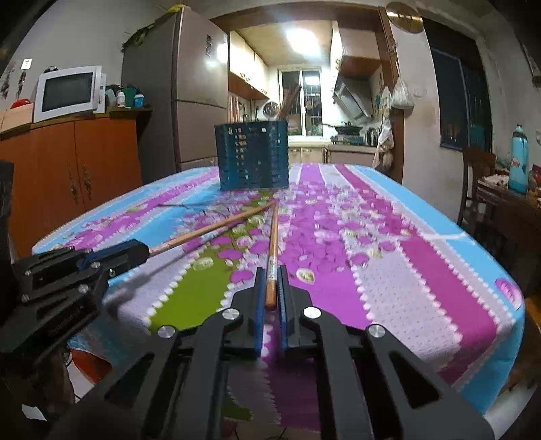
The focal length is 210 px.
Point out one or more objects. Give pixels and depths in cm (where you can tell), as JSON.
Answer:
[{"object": "basket", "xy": [253, 155], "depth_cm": 37.9}, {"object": "fridge", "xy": [189, 94], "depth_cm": 92.9}, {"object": "microwave", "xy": [67, 89]}]

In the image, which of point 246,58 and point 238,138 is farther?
point 246,58

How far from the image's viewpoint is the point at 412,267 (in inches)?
5.85

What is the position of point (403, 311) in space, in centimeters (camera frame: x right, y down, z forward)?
(8.8, 5.8, 10.8)

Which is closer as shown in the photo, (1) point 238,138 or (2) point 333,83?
(1) point 238,138

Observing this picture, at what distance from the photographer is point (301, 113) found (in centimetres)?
336.5

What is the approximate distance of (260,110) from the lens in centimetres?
332.7

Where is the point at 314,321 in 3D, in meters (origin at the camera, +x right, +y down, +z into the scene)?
(0.017, 0.038, 0.073)

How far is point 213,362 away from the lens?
53 millimetres

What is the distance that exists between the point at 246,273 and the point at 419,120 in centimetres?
169.5

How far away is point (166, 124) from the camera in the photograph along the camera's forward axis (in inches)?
36.45

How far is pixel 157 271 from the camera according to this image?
0.540 ft

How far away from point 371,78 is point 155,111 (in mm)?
2144

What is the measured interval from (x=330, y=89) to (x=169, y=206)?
3727 millimetres

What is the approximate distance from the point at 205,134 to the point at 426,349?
1.318 meters

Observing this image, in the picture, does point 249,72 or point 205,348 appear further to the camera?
point 249,72

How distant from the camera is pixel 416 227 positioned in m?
0.220

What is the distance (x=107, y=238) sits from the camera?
0.762ft
